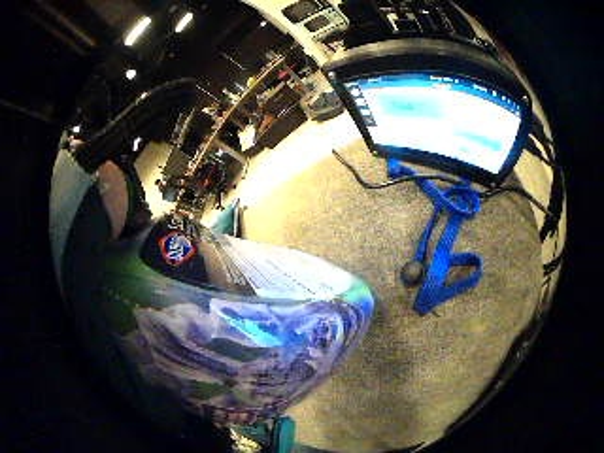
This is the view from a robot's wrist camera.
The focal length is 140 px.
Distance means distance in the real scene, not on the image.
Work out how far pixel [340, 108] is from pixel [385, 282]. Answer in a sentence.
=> I'd say 138.6 cm.
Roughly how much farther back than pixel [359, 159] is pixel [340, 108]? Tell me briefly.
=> Estimated 87.3 cm.
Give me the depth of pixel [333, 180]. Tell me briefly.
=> 16.5 cm, roughly.
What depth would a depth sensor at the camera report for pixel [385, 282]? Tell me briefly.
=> Depth: 9.9 cm.
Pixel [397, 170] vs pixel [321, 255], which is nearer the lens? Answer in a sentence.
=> Pixel [397, 170] is the nearer one.
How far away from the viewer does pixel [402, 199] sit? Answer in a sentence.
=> Pixel [402, 199] sits about 10.9 cm away.
